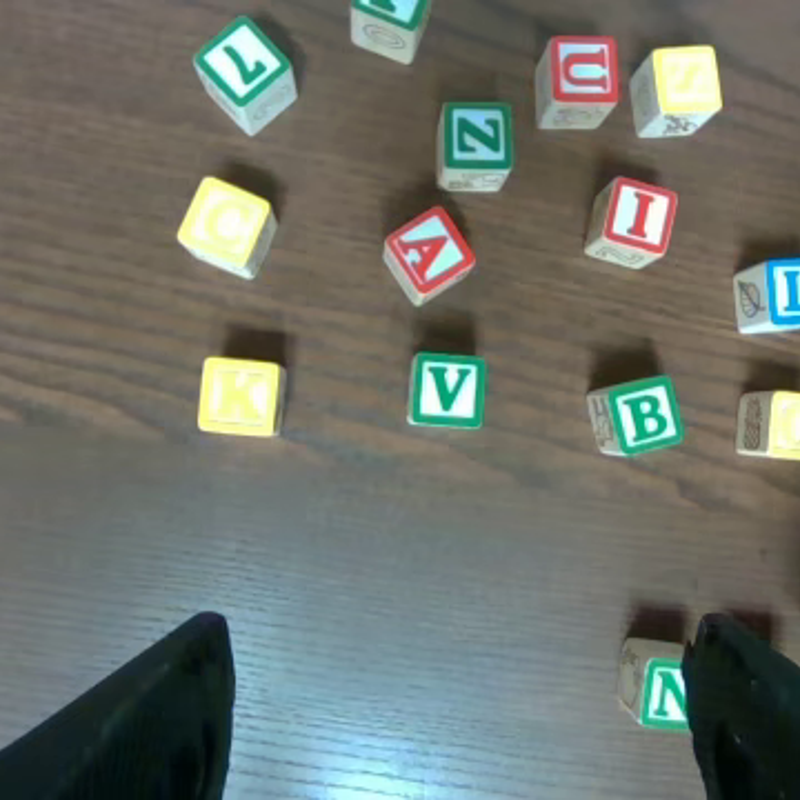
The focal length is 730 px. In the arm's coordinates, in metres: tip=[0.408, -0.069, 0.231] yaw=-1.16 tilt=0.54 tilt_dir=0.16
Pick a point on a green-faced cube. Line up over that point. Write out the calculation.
Green-faced cube: at (476, 123)
Going straight down, the gripper lands at: (374, 505)
Error right in the picture ≈ 0.039 m
Error up in the picture ≈ 0.166 m
Picture right, in the arm's axes = (cos(yaw), sin(yaw)) = (cos(-1.16), sin(-1.16)) = (0.399, -0.917)
Picture up, in the arm's axes = (-sin(yaw), cos(yaw)) = (0.917, 0.399)
Move = error right × picture right + error up × picture up = 0.039 × (0.399, -0.917) + 0.166 × (0.917, 0.399) = (0.168, 0.030) m
Goal = tip + move = (0.408, -0.069) + (0.168, 0.030) = (0.576, -0.039) m
Distance to move = √(0.168² + 0.030²) = 0.171 m
Lined up already (within 0.02 m)? 0.171 ≥ 0.02, so no
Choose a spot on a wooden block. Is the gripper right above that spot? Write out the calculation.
Wooden block: at (678, 76)
Going straight down, the gripper lands at: (374, 505)
Error right in the picture ≈ 0.131 m
Error up in the picture ≈ 0.195 m
Picture right, in the arm's axes = (cos(yaw), sin(yaw)) = (cos(-1.16), sin(-1.16)) = (0.399, -0.917)
Picture up, in the arm's axes = (-sin(yaw), cos(yaw)) = (0.917, 0.399)
Move = error right × picture right + error up × picture up = 0.131 × (0.399, -0.917) + 0.195 × (0.917, 0.399) = (0.231, -0.042) m
Goal = tip + move = (0.408, -0.069) + (0.231, -0.042) = (0.639, -0.111) m
Distance to move = √(0.231² + (-0.042)²) = 0.235 m
Lined up (within 0.02 m)? 0.235 ≥ 0.02, so no
